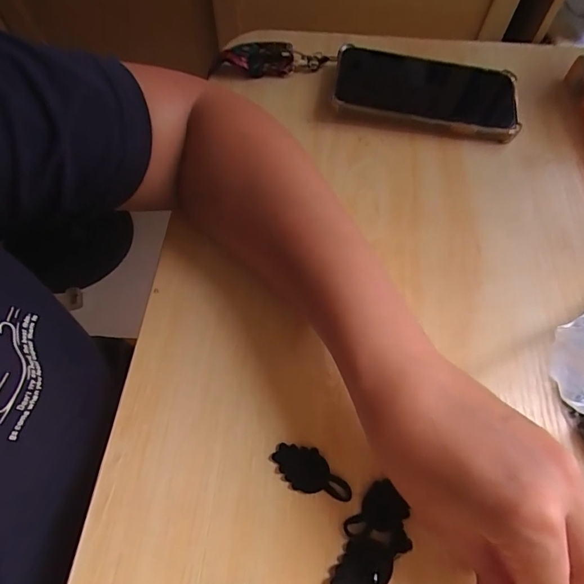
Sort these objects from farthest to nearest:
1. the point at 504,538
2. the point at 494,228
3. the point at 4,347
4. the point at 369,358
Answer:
the point at 494,228 > the point at 4,347 > the point at 369,358 > the point at 504,538

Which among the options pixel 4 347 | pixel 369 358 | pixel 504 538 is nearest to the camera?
pixel 504 538

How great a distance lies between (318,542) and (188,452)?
8.3 centimetres

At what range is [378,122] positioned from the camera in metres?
0.350

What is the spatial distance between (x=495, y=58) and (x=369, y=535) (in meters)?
0.466

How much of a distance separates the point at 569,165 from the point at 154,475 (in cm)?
38.8

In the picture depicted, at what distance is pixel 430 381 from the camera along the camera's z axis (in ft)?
0.576

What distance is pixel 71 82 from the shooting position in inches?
8.09

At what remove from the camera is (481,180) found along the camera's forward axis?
12.89 inches

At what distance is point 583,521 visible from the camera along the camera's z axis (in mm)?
149

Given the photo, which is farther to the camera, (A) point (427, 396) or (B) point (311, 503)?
(B) point (311, 503)

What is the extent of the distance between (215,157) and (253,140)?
0.027 metres

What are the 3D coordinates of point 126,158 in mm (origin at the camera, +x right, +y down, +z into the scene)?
(-92, -74, 223)

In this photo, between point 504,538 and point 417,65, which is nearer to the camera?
point 504,538

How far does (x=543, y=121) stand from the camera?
0.361m

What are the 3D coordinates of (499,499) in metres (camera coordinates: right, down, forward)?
(0.074, 0.074, 0.144)

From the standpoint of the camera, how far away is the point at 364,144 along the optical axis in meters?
0.340

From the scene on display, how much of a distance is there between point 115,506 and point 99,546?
19 mm

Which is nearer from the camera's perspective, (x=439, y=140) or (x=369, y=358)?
(x=369, y=358)

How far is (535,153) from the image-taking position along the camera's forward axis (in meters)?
0.345

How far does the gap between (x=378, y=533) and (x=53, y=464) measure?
18.8 centimetres

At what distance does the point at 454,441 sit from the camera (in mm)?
156

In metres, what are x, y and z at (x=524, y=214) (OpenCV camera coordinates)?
(0.179, -0.060, 0.310)
